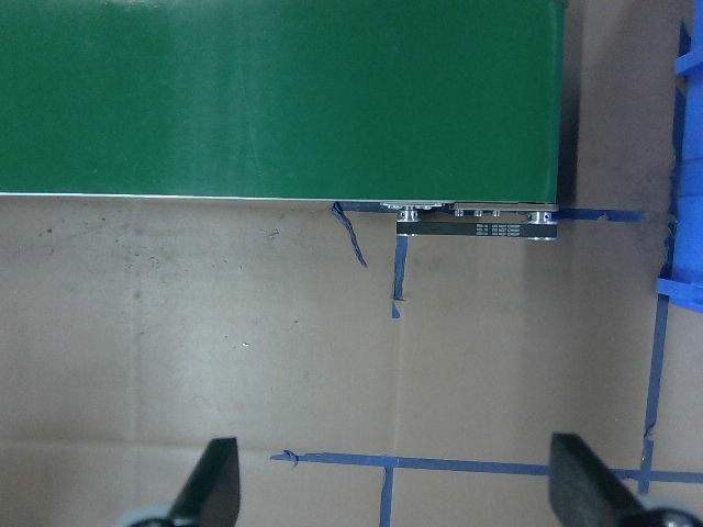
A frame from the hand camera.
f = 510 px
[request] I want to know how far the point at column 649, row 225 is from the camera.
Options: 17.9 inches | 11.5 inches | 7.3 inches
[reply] 17.9 inches
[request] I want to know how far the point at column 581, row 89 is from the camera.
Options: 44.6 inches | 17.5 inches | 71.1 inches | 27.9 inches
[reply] 17.5 inches
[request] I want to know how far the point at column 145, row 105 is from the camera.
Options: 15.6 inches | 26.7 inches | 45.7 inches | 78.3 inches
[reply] 15.6 inches
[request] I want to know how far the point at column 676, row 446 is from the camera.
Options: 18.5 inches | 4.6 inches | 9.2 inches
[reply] 18.5 inches
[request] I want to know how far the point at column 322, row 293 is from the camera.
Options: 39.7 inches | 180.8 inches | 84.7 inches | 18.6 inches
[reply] 18.6 inches
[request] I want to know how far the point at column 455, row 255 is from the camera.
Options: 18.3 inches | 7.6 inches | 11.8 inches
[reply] 18.3 inches
